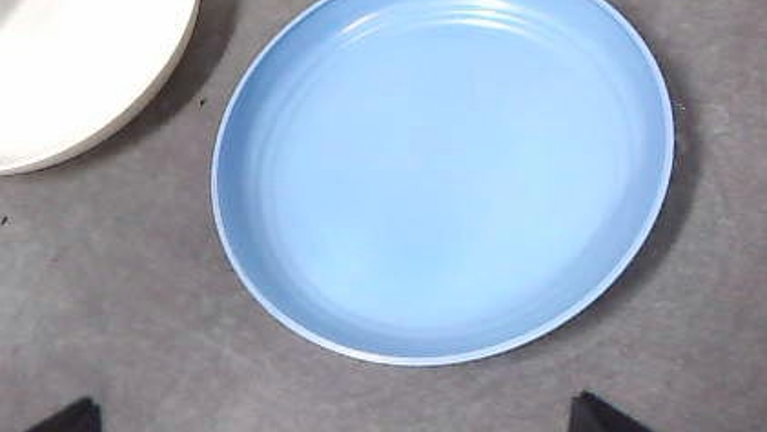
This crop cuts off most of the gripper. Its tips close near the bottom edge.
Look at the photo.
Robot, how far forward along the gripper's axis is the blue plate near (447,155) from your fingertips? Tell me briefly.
Something like 25.6 cm.

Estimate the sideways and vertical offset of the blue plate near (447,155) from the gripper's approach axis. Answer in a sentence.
You'd move 5.1 cm right and 3.4 cm down.

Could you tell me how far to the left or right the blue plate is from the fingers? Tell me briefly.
Roughly 5.1 cm right for the blue plate.

